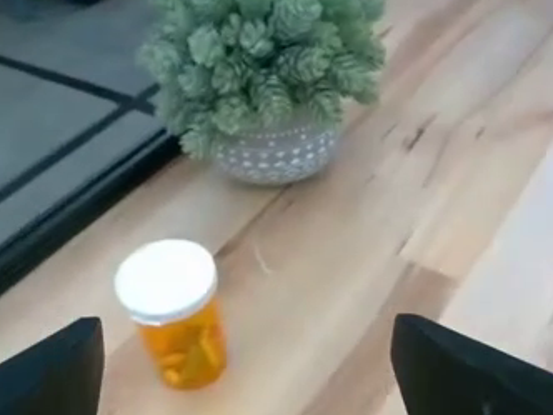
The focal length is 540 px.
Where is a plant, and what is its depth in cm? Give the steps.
Pixel: (260, 49)
Edge pixels: (148, 69), (381, 7)
Apparent size = √((381 − 148)² + (69 − 7)²) = 241 px
Physical size ≈ 14.8 cm
Distance from the camera = focal length × physical size / apparent size = 540 × 14.8 / 241 = 33.2 cm
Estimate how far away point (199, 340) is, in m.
0.255
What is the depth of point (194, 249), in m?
0.262
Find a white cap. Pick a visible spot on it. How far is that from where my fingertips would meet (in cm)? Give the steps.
Where the fingertips would meet: at (254, 342), depth ≈ 11.0 cm
White cap: at (169, 275), depth ≈ 25.1 cm
Ahead = object depth − fingertip depth = 25.1 − 11.0 = 14.1 cm
Right of the fingertips ≈ -2.6 cm
Down from the fingertips ≈ -0.6 cm
Distance = √(ahead² + right² + down²) = √(14.1² + (-2.6)² + (-0.6)²) = 14.4 cm
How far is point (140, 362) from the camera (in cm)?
30.3
